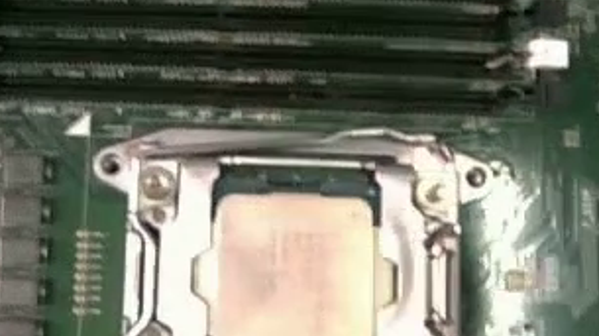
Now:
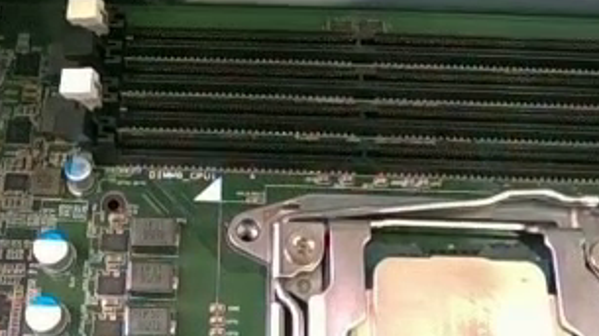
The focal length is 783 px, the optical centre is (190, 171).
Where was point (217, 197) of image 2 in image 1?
[85, 131]
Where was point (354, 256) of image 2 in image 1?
[202, 192]
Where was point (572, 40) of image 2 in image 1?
out of view
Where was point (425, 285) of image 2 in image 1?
[263, 220]
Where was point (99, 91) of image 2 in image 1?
out of view
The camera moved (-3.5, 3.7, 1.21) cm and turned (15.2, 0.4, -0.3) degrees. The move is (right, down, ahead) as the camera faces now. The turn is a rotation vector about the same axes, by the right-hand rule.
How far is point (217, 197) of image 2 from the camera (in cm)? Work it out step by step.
Match in image 1: (85, 131)
Lens distortion: small
With the camera's turn undone = (85, 131) rotated by (-15.2, -0.4, 0.3) degrees = (77, 341)
Shift in y = 341 - 197 = 144 px
Pixels from centre = 341 - 171 = 170 px
Depth = (focal length * move down - pixels from centre * move ahead) / shift = (783 * 3.7 - 170 * 1.21) / 144 = (2897.1 - 205.7) / 144 = 2691.4 / 144 = 18.7 cm
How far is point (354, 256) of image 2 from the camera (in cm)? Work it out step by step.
Match in image 1: (202, 192)
Lens distortion: small
With the camera's turn undone = (202, 192) rotated by (-15.2, -0.4, 0.3) degrees = (196, 406)
Shift in x = 196 - 354 = -158 px
Pixels from centre = 196 - 190 = 6 px
Depth = (focal length * move right - pixels from centre * move ahead) / shift = (783 * (-3.5) - 6 * 1.21) / (-158) = (-2740.5 - 7.26) / (-158) = -2747.76 / (-158) = 17.4 cm
